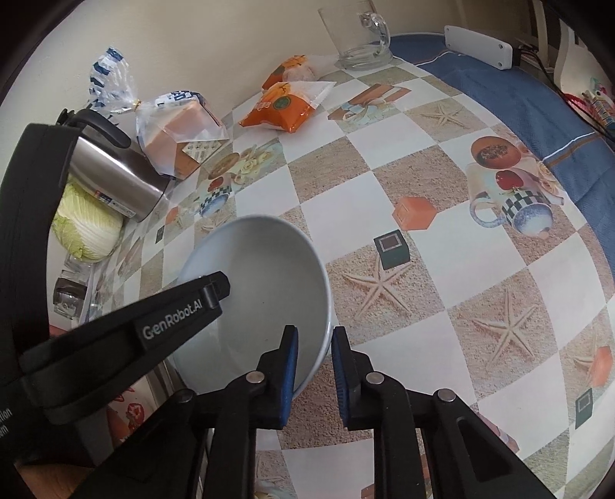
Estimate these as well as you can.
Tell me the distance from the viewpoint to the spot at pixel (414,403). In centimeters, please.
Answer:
Approximately 6.7 centimeters.
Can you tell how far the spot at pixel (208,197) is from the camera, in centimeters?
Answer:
Approximately 26.5 centimeters.
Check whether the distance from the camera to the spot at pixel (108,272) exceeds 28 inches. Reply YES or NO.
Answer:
NO.
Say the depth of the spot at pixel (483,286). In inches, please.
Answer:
Approximately 4.6 inches.
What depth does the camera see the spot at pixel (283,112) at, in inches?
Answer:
Approximately 8.5 inches.
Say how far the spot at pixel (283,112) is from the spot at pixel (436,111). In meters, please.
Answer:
Approximately 0.163 meters.
